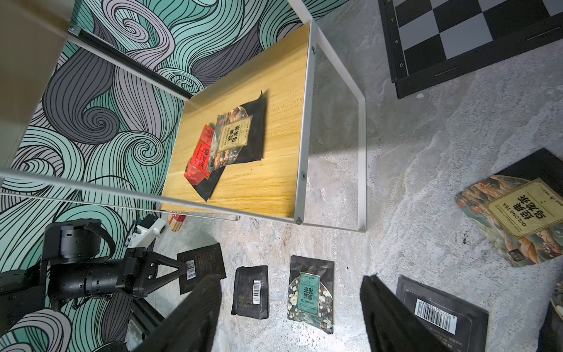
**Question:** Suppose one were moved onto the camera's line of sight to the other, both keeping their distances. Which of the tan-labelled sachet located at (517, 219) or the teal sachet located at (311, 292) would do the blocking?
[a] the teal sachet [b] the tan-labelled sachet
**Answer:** b

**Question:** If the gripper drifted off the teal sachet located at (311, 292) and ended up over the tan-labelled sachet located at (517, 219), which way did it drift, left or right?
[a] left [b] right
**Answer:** b

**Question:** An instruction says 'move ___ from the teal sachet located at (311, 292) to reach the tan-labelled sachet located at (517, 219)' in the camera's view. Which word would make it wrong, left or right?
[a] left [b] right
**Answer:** a

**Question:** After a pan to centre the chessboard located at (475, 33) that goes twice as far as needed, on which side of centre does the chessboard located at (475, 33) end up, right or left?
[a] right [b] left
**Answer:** b

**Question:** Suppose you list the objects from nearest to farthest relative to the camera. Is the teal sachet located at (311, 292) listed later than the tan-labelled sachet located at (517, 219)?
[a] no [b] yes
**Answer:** b

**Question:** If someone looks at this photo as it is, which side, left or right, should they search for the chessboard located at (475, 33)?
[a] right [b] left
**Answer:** a

